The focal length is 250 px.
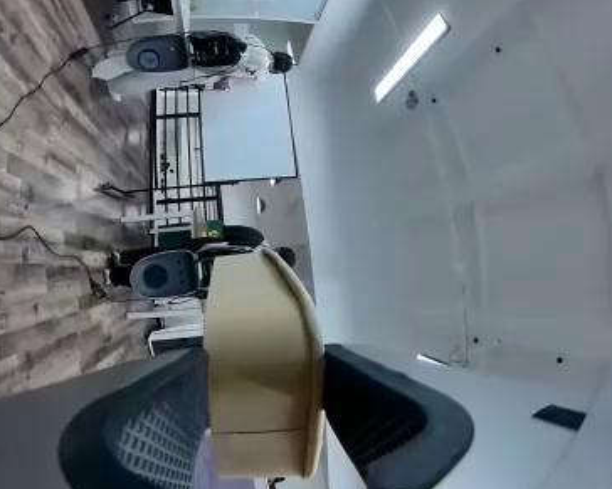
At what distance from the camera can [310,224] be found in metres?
3.43

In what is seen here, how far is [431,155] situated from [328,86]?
1897 millimetres

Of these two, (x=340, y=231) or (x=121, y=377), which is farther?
(x=340, y=231)

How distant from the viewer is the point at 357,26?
2.71 meters

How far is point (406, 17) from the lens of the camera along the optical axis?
7.703 feet

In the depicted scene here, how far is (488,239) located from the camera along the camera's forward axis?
8.587 feet

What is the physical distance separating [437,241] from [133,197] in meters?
3.68

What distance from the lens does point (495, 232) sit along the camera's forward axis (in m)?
2.53

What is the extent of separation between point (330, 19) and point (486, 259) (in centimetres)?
343.6

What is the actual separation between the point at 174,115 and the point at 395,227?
3680mm

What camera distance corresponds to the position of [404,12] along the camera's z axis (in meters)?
2.32

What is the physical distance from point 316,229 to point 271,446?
338.7cm

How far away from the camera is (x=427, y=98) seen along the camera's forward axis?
9.540 feet

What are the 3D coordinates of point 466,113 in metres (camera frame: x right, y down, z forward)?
(1.885, -1.442, 2.517)

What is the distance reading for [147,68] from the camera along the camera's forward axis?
1.29 metres

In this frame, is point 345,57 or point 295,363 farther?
point 345,57

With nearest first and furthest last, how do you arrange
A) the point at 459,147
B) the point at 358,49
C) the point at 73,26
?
the point at 73,26
the point at 459,147
the point at 358,49

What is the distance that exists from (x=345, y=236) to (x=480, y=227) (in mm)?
1704

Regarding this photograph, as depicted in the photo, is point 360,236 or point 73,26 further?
point 360,236

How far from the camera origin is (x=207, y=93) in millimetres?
2030

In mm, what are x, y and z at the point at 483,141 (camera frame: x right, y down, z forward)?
(1975, -1068, 2437)

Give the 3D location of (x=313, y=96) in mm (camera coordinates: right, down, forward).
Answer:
(169, -2235, 3506)

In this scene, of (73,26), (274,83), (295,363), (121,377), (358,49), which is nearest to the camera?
(121,377)
